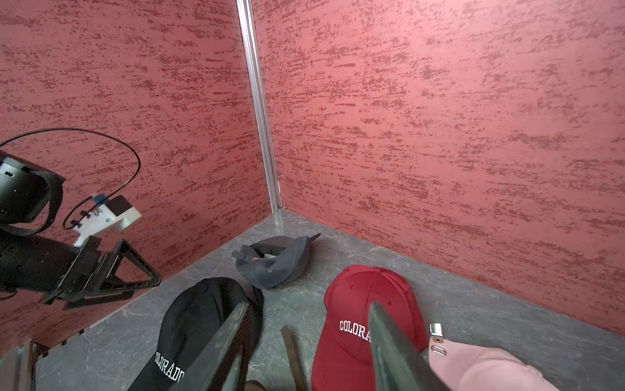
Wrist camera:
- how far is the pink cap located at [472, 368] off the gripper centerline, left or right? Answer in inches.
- right 8.9 in
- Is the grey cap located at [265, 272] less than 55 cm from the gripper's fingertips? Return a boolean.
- true
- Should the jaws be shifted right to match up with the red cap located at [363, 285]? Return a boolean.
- true
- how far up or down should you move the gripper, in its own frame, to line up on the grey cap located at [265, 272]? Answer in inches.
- down 10.5 in
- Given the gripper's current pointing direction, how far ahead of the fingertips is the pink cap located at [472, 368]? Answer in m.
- 0.109 m
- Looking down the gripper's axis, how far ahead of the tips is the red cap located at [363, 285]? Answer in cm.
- 22.5 cm
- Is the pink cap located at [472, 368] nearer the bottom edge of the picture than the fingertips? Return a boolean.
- true
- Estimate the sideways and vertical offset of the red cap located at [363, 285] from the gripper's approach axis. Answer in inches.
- right 3.8 in, then down 9.3 in
